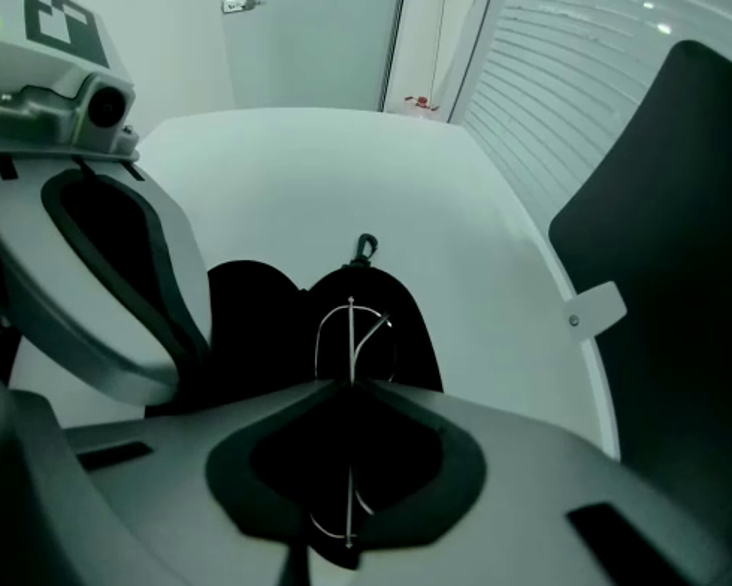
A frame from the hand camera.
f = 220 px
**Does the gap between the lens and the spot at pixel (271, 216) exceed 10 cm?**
Yes.

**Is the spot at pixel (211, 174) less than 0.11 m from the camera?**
No.

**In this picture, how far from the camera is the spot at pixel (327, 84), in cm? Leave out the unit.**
85.0

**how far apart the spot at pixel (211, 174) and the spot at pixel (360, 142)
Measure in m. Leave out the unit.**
0.190

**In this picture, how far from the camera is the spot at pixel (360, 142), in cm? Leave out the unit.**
25.9

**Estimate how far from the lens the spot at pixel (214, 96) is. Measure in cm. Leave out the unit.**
79.5

